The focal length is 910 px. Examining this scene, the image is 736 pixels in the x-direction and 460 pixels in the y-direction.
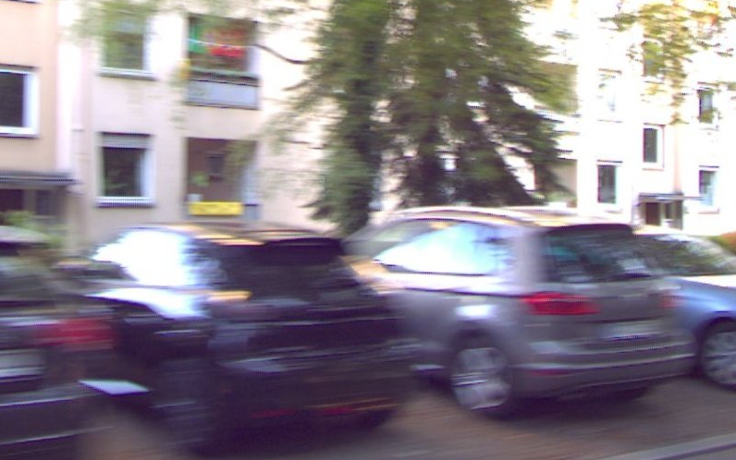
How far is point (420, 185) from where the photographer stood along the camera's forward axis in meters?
19.5

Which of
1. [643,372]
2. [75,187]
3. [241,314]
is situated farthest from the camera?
[75,187]

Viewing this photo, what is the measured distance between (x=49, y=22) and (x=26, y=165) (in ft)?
9.94

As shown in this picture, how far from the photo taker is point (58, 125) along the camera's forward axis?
18.8 meters

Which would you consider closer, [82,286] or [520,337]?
[82,286]

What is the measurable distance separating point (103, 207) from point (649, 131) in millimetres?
20609

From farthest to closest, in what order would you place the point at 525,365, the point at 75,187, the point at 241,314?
the point at 75,187 > the point at 525,365 > the point at 241,314

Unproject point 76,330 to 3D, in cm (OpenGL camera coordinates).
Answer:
(-152, -50, -462)

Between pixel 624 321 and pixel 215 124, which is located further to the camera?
pixel 215 124

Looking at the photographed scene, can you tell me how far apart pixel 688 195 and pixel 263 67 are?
1722cm

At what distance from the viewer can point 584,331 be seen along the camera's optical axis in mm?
6985

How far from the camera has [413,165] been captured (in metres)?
18.1

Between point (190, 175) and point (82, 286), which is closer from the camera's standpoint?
point (82, 286)

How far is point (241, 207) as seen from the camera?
2167 centimetres

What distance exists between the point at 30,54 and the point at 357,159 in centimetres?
805

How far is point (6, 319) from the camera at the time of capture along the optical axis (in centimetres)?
440

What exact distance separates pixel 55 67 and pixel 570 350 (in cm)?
1517

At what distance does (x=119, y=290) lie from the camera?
182 inches

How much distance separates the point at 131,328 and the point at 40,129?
606 inches

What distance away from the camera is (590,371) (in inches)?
273

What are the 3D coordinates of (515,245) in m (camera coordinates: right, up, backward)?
(1.10, -0.11, -7.13)

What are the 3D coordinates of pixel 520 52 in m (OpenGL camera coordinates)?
(2.67, 3.07, -16.66)

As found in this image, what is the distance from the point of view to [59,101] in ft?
61.8
